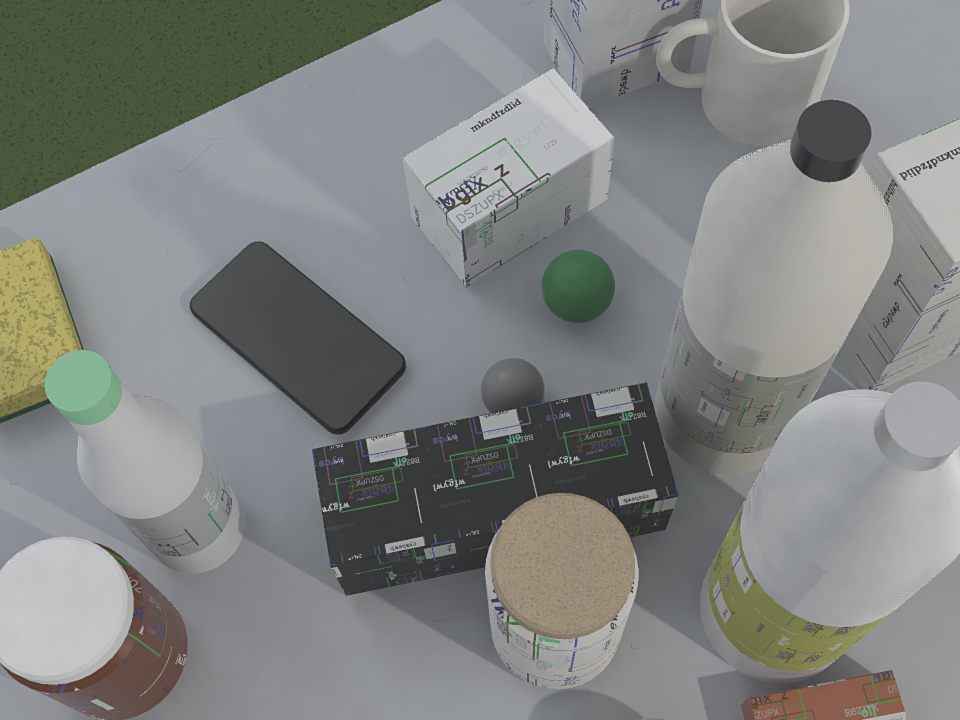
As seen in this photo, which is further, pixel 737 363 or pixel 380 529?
pixel 380 529

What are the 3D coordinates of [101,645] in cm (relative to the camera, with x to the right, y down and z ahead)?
(-18.8, 14.2, 64.1)

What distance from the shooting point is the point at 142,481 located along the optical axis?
25.30 inches

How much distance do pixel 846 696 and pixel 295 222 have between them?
460 mm

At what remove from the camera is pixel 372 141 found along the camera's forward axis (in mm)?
900

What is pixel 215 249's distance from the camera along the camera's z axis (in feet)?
2.852

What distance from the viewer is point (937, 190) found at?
2.178 ft

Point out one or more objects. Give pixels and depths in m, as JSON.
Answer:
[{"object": "ball", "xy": [578, 286], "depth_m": 0.800}, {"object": "box", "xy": [509, 176], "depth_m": 0.796}]

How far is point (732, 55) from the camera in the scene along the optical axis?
2.697 feet

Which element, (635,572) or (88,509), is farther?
(88,509)

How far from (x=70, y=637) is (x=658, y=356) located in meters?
0.394

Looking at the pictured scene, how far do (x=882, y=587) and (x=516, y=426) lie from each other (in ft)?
0.845

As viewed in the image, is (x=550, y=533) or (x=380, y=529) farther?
(x=380, y=529)

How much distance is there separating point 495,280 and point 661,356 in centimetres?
12.0

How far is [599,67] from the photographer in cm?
86.7

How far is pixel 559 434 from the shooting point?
28.89 inches

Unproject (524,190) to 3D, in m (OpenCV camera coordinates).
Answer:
(0.027, -0.104, 0.792)

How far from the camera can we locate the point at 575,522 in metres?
0.635
